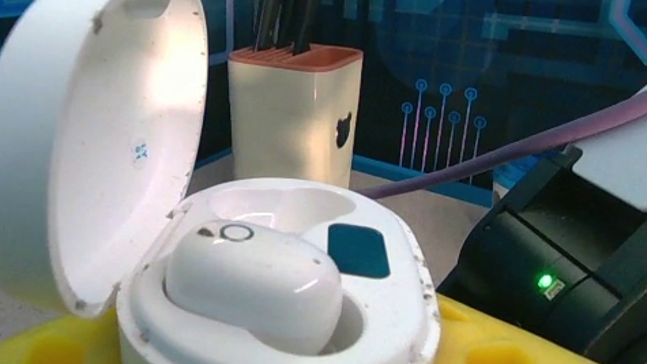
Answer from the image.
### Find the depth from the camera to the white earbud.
Around 5.7 cm.

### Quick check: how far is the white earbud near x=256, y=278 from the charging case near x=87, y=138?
Roughly 2.9 cm.

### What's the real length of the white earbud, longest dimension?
Around 2.0 cm long.

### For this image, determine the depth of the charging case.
Estimated at 6.8 cm.

